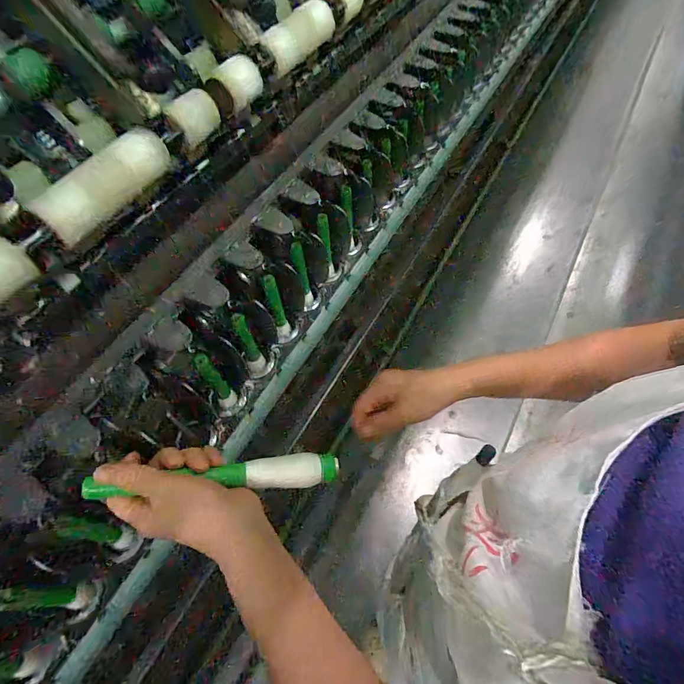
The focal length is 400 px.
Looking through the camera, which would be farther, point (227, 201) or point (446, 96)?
point (446, 96)

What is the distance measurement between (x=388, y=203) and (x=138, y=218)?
1.634 ft

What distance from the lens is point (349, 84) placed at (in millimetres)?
696

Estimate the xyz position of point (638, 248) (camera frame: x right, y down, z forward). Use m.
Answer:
(1.241, -0.389, 1.671)

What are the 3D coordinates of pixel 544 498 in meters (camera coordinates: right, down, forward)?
(0.115, 0.088, 0.226)

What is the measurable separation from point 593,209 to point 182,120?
6.628 feet

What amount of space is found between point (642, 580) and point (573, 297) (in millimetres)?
1694

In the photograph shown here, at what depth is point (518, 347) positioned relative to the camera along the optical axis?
1569 millimetres

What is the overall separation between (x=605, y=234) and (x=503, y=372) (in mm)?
1674

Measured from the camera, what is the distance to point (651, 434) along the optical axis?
0.197 meters

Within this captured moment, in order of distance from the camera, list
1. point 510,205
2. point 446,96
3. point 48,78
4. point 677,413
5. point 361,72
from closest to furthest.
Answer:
1. point 677,413
2. point 48,78
3. point 361,72
4. point 446,96
5. point 510,205

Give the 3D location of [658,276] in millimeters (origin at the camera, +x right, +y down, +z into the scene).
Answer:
(1312, -273, 1655)

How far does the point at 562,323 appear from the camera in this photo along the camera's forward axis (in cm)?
159.7

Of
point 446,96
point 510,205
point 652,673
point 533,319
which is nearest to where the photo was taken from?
point 652,673

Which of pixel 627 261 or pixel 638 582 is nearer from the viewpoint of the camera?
pixel 638 582

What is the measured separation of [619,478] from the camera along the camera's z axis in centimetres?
19.4

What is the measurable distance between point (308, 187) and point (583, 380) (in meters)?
0.433

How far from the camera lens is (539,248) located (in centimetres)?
180.0

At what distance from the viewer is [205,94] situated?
35.4 centimetres

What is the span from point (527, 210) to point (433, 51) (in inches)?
50.12

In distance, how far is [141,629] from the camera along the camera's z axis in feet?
1.438

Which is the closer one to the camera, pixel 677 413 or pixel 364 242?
pixel 677 413

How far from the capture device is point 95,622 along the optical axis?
1.451ft
